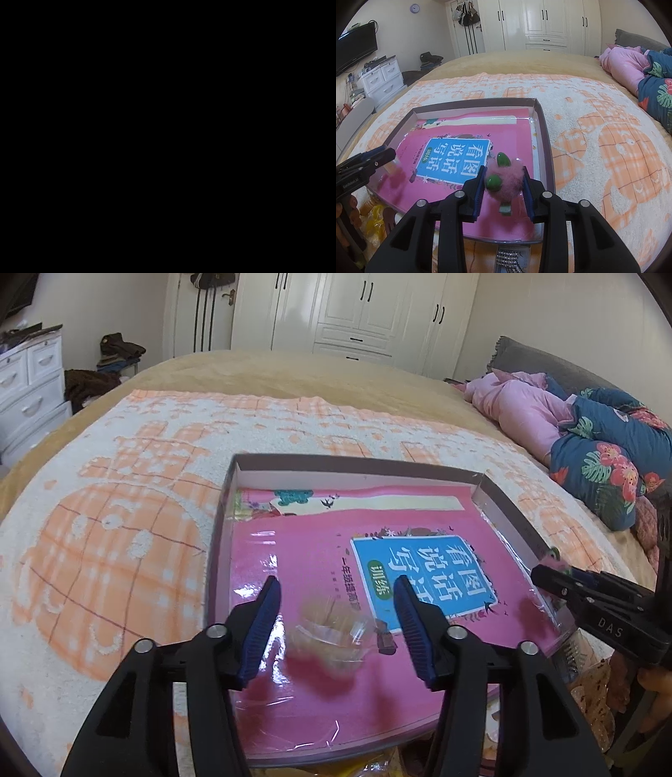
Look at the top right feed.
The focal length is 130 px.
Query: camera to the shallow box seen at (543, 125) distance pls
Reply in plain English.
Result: In this image, the depth of the shallow box seen at (543, 125) is roughly 0.179 m.
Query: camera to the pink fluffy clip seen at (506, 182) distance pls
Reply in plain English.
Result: In this image, the depth of the pink fluffy clip seen at (506, 182) is roughly 0.096 m.
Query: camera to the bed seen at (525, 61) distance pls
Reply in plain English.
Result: In this image, the depth of the bed seen at (525, 61) is roughly 0.681 m.
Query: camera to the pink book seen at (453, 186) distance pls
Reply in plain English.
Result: In this image, the depth of the pink book seen at (453, 186) is roughly 0.156 m.
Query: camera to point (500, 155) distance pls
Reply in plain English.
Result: In this image, the depth of point (500, 155) is roughly 0.115 m.
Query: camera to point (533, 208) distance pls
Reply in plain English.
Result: In this image, the depth of point (533, 208) is roughly 0.067 m.
